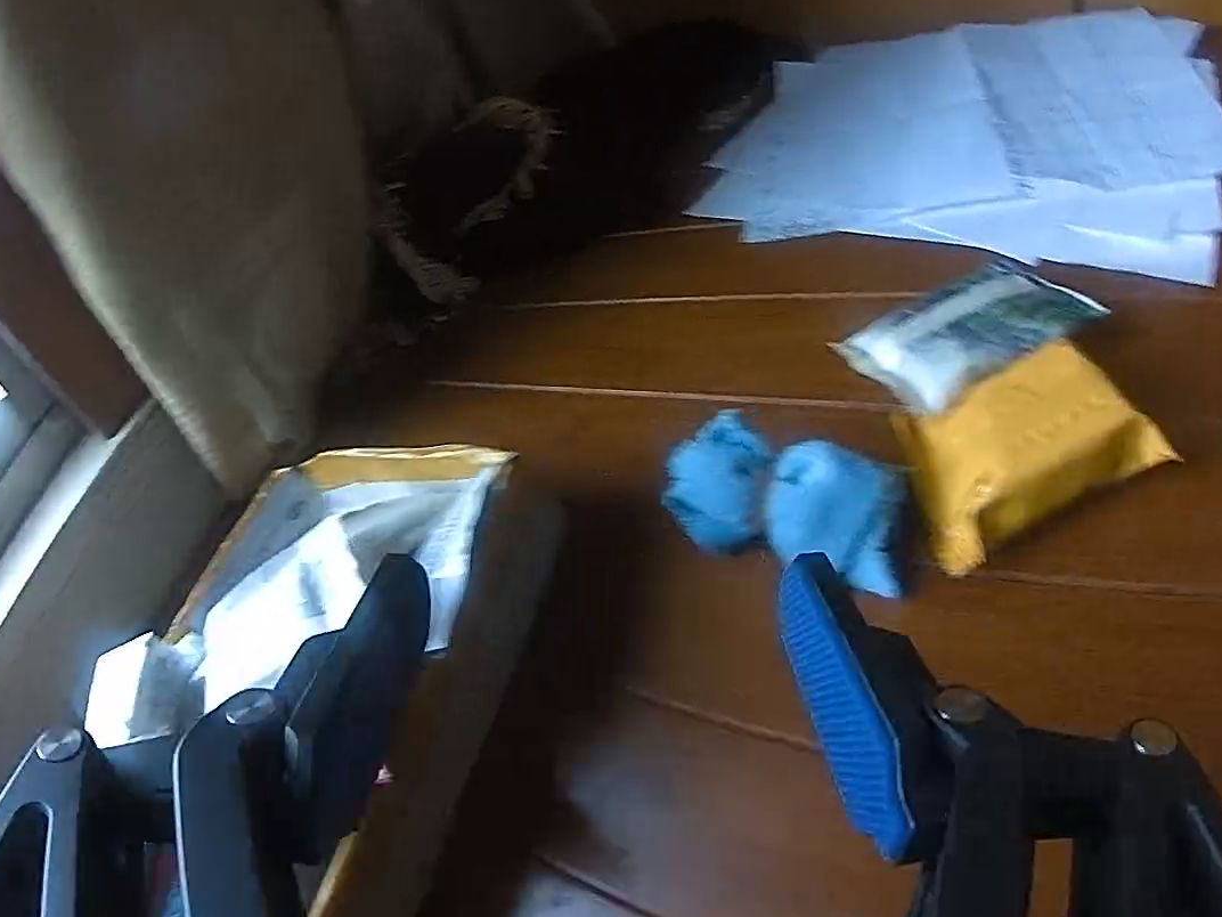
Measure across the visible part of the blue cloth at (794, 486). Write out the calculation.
True size ≈ 3.6 cm
Edge pixels: (777, 553), (806, 442)
Apparent size = √((806 − 777)² + (553 − 442)²) = 115 px
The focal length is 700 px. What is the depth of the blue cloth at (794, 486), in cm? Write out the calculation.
Depth = focal length × true size / apparent size = 700 × 3.6 / 115 = 21.9 cm
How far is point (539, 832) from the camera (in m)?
0.19
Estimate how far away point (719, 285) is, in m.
0.35
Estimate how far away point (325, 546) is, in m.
0.23
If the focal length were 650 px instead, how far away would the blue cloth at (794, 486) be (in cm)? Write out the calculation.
Depth = focal length × true size / apparent size = 650 × 3.6 / 115 = 20.3 cm
